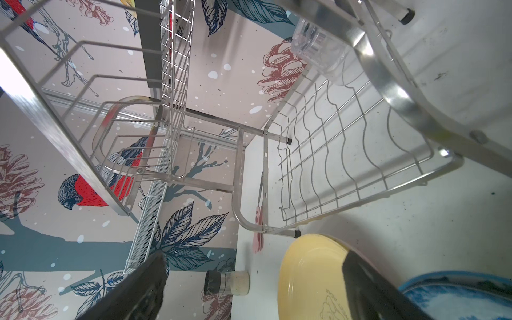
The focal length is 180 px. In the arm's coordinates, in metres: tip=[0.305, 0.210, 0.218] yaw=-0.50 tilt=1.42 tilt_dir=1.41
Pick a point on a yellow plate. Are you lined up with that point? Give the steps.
Yellow plate: at (312, 294)
Where the gripper would land, going straight down: (465, 285)
Gap right in the image ≈ -0.181 m
Gap up in the image ≈ 0.014 m, after correcting for the viewing angle (in raw pixels, the point is below the landing spot)
Image right, in the arm's axes = (cos(yaw), sin(yaw)) = (cos(-0.50), sin(-0.50)) = (0.878, -0.479)
Image up, in the arm's axes = (-sin(yaw), cos(yaw)) = (0.479, 0.878)
Move = gap right * image right + gap up * image up = -0.181 * (0.878, -0.479) + 0.014 * (0.479, 0.878) = (-0.152, 0.099) m
New position = tip + move = (0.305, 0.210) + (-0.152, 0.099) = (0.153, 0.309) m
Distance to move = sqrt((-0.152)^2 + 0.099^2) = 0.181 m
Lined up (within 0.02 m)? 0.181 >= 0.02, so no
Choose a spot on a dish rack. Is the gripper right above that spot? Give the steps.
Dish rack: at (310, 134)
Where the gripper would land, going straight down: (465, 285)
Gap right in the image ≈ -0.100 m
Gap up in the image ≈ 0.289 m
Image right, in the arm's axes = (cos(yaw), sin(yaw)) = (cos(-0.50), sin(-0.50)) = (0.878, -0.479)
Image up, in the arm's axes = (-sin(yaw), cos(yaw)) = (0.479, 0.878)
Move = gap right * image right + gap up * image up = -0.100 * (0.878, -0.479) + 0.289 * (0.479, 0.878) = (0.051, 0.302) m
New position = tip + move = (0.305, 0.210) + (0.051, 0.302) = (0.356, 0.512) m
Distance to move = sqrt(0.051^2 + 0.302^2) = 0.306 m
Lined up (within 0.02 m)? 0.306 >= 0.02, so no
